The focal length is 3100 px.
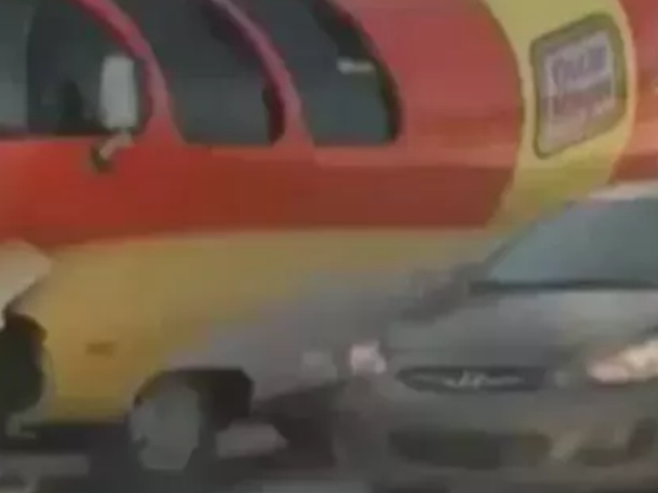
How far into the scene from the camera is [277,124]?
48.2 feet

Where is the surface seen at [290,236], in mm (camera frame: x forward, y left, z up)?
(14524, 180, 49)

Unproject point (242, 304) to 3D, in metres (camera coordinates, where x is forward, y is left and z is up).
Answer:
(14.14, 0.39, -0.27)

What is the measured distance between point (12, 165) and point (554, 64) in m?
3.94

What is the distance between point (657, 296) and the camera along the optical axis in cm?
1270

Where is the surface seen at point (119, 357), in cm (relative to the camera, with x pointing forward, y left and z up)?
(1350, 91, -49)

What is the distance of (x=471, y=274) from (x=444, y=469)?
1417 millimetres

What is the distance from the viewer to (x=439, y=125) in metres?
15.6

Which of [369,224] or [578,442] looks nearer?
[578,442]

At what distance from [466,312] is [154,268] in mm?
1710

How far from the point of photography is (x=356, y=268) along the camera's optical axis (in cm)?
1487

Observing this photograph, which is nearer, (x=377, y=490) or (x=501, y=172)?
(x=377, y=490)

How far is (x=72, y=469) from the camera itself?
1377 centimetres

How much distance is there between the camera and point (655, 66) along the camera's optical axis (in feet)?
58.0

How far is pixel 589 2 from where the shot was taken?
17153mm

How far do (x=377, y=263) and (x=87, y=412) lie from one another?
80.7 inches

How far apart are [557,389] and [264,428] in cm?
371

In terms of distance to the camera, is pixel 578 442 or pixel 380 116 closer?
pixel 578 442

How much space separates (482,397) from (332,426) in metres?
1.62

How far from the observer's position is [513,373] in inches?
483

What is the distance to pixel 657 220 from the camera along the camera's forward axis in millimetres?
13561
